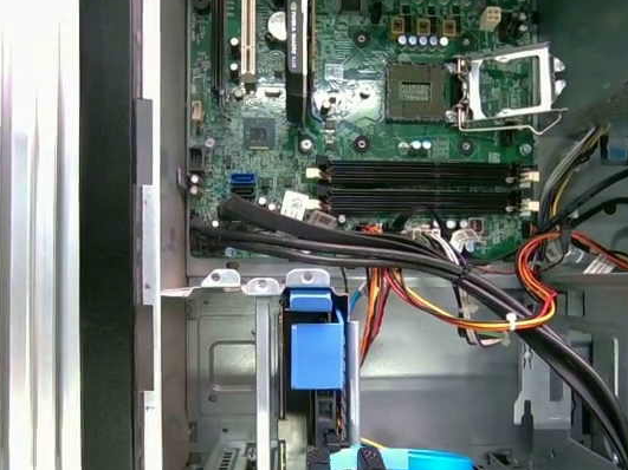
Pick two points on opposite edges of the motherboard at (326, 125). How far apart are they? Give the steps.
Actual size ~ 23.0 cm
Opposite edges: (188, 125), (517, 125)
Apparent size = 517 - 188 = 329 px
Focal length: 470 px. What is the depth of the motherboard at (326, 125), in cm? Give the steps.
Depth = focal length * actual size / apparent size = 470 * 23.0 / 329 = 32.9 cm
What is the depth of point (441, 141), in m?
0.33
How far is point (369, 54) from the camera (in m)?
0.33
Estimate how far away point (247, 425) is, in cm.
33.7
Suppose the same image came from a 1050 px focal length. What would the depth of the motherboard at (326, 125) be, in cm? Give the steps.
Depth = focal length * actual size / apparent size = 1050 * 23.0 / 329 = 73.4 cm
